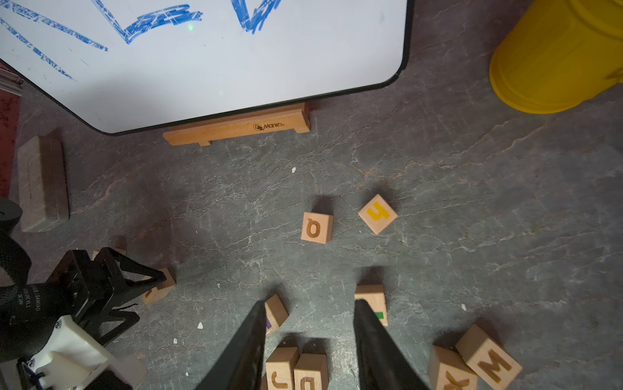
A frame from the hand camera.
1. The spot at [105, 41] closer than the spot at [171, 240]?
yes
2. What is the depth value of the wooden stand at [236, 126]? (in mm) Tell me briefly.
257 millimetres, roughly.
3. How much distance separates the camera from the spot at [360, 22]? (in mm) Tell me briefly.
177 millimetres, roughly.
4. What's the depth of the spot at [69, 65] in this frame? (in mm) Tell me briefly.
Estimated at 235 millimetres.
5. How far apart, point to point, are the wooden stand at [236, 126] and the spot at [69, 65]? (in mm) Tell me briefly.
About 183 millimetres apart.
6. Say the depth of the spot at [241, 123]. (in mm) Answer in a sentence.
It's roughly 252 millimetres from the lens.
